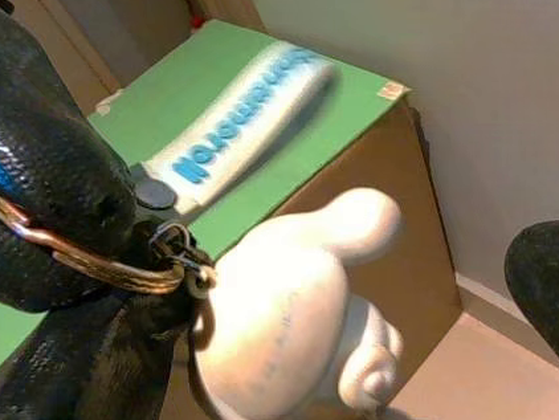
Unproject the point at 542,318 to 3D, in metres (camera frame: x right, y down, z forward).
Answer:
(0.044, 0.018, 0.085)

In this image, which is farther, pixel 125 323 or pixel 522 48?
pixel 522 48

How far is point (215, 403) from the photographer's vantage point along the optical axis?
0.303 ft

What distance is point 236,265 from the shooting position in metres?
0.09

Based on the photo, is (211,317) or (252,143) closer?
(211,317)

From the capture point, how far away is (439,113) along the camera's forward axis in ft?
1.90

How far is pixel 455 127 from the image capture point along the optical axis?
0.57 m

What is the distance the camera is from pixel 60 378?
65 mm

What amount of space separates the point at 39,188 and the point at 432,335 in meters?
0.82

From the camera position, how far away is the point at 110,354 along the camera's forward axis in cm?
7.2

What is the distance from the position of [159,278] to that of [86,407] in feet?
0.07

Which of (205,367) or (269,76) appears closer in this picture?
(205,367)

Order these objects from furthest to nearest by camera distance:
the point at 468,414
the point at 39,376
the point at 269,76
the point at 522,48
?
the point at 468,414
the point at 269,76
the point at 522,48
the point at 39,376

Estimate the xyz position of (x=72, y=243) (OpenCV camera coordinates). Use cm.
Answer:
(-2.7, 0.4, 7.2)

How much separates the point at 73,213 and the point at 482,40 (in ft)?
1.56

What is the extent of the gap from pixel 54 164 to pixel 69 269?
1.4cm

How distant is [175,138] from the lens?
69.1 centimetres

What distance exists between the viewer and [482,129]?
0.55 meters

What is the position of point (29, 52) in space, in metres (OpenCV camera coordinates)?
(-0.036, -0.023, 0.080)

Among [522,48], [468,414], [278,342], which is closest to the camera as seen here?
[278,342]

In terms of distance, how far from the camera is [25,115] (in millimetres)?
70

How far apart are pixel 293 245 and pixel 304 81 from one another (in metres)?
0.53

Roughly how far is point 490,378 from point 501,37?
0.54 m
